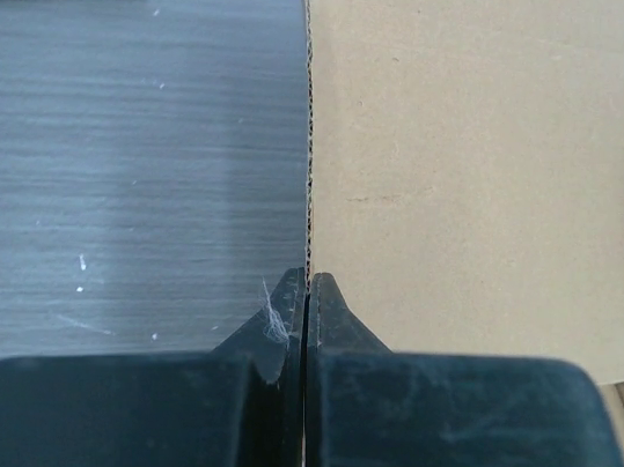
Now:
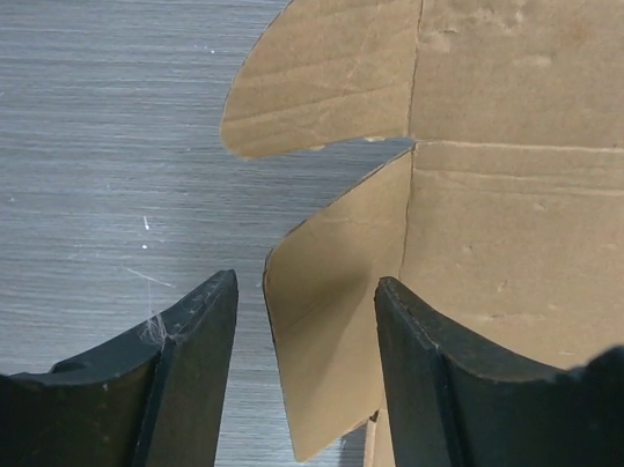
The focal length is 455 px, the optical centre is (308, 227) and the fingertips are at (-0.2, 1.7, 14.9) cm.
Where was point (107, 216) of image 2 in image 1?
[34, 256]
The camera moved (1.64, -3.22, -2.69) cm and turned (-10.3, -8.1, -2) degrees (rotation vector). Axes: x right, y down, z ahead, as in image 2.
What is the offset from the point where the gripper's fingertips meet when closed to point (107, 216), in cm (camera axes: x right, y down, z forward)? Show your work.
Same point in image 1: (34, 256)
Lens distortion: small
Without the rotation = (34, 256) rotated by (10.3, 8.1, 2) degrees = (115, 167)
Parallax in y = 167 - 216 = -49 px
Pixels from centre = 167 - 227 = -60 px
Depth = (focal length * move down - pixels from centre * move ahead) / parallax = (455 * (-3.22) - (-60) * (-2.69)) / (-49) = (-1465.1 - 161.4) / (-49) = -1626.5 / (-49) = 33.2 cm
Right of the camera ≈ -14.9 cm
Down from the camera ≈ -0.8 cm
From the fingertips = (right, down, depth) - fingertips = (-14.9, -0.8, 33.2) - (-0.2, 1.7, 14.9) = (-14.7, -2.5, 18.3) cm
Would the fingertips close on that exact spot? no
